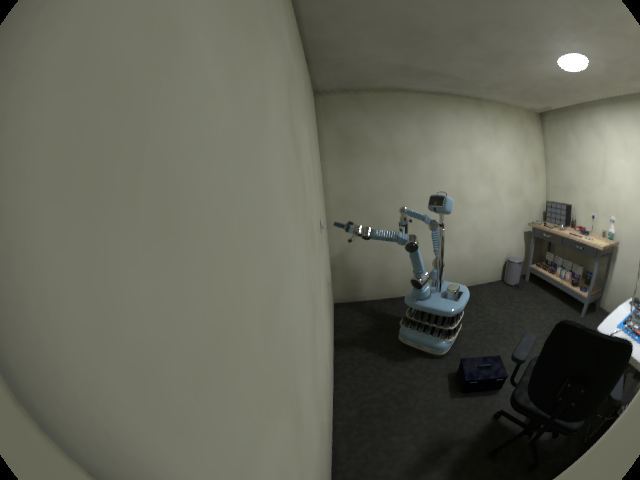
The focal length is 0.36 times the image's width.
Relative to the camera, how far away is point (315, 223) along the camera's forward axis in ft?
3.919

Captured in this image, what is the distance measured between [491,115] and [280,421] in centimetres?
349.0

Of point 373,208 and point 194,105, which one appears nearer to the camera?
point 194,105

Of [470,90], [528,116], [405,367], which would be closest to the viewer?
[405,367]

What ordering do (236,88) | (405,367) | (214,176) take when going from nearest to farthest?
1. (214,176)
2. (236,88)
3. (405,367)

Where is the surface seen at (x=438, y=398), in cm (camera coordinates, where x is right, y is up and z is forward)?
(82.3, -110.1, 120.3)

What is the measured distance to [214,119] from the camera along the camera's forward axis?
0.185 m

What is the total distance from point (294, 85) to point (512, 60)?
1988mm

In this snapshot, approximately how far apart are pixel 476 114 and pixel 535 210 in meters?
1.676

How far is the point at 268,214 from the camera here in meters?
0.360

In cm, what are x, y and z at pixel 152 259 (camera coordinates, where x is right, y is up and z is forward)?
(-9.6, -1.1, 10.9)

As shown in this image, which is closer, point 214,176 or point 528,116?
point 214,176

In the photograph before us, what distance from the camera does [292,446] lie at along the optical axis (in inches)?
12.03

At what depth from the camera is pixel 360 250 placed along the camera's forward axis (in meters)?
2.637

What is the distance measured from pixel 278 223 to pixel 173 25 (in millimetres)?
352

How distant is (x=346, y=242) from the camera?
2624 millimetres

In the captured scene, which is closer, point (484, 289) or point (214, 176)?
point (214, 176)

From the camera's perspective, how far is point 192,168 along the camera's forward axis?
0.154 m

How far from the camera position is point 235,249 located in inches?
8.99

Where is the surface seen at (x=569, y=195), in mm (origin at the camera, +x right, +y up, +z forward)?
(3399, 606, 1796)

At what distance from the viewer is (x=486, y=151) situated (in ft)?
7.381

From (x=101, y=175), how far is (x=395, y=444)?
63.12 inches

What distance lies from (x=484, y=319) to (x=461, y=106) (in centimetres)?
248.1
